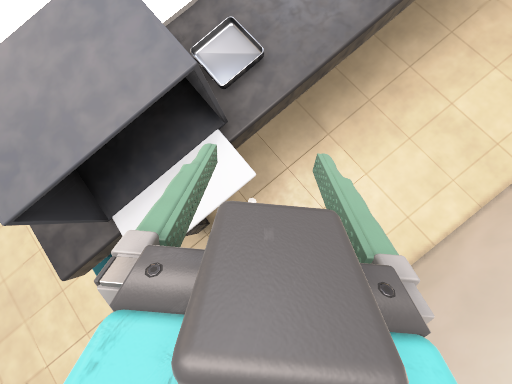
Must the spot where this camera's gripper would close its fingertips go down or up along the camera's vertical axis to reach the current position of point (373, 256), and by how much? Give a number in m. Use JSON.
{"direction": "down", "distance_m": 0.054}

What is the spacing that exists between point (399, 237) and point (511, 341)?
59.1cm

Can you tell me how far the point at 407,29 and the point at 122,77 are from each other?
1694 millimetres

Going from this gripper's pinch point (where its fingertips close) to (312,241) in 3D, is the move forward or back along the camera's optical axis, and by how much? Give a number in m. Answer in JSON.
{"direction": "back", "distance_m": 0.124}

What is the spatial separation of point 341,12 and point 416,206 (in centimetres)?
107.6

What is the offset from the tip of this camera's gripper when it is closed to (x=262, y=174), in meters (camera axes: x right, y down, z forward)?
(0.032, -0.079, 1.062)

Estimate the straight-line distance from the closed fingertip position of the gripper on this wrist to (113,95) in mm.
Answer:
267

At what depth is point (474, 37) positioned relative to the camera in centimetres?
118.4

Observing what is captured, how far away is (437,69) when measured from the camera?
118.6cm

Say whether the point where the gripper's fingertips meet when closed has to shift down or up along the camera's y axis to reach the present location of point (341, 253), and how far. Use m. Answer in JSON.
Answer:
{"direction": "down", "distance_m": 0.041}

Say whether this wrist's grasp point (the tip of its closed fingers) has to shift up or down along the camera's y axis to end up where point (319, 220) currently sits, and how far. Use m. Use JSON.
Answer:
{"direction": "down", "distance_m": 0.035}

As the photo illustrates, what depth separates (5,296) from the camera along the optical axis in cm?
132.2

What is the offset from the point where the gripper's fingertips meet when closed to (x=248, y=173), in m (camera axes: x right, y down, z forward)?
(-0.023, -0.009, 0.232)

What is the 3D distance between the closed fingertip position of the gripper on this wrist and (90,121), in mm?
281

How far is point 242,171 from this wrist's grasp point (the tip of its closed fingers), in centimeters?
23.8

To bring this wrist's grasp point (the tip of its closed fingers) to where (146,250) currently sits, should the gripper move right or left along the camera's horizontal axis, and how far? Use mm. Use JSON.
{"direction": "left", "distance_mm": 43}

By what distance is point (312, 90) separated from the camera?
49.42 inches

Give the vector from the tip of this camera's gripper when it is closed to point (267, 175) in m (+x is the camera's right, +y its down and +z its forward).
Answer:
(0.062, -0.073, 1.058)

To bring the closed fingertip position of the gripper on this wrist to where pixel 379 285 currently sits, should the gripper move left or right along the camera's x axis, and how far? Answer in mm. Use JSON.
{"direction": "right", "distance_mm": 28}

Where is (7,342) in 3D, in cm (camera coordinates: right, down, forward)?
(-159.4, 96.5, 128.3)
